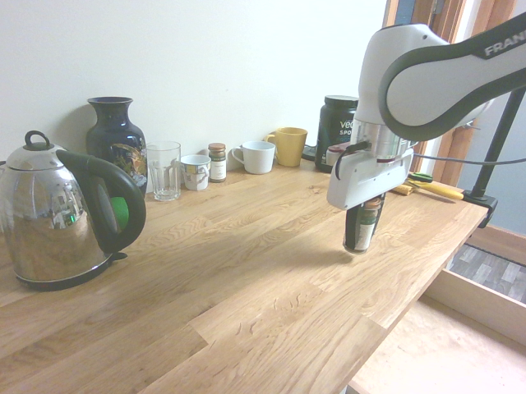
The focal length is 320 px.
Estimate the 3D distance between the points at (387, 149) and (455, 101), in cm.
15.8
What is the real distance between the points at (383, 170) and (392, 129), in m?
0.153
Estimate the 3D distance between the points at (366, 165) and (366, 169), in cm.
1.1
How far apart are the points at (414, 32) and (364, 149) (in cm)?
16.6
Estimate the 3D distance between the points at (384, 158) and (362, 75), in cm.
13.1
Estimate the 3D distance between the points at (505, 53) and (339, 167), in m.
0.223
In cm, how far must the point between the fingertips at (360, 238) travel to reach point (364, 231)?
2.1
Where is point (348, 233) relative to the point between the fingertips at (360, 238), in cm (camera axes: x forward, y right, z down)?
-2.1, -2.7, -1.2
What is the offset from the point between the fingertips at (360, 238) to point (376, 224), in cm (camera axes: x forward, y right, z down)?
-0.2, 2.8, -2.6
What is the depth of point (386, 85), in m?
0.362
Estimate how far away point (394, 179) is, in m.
0.562
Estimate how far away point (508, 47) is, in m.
0.288
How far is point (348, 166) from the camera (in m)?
0.462
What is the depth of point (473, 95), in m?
0.313
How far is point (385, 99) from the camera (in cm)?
36.5
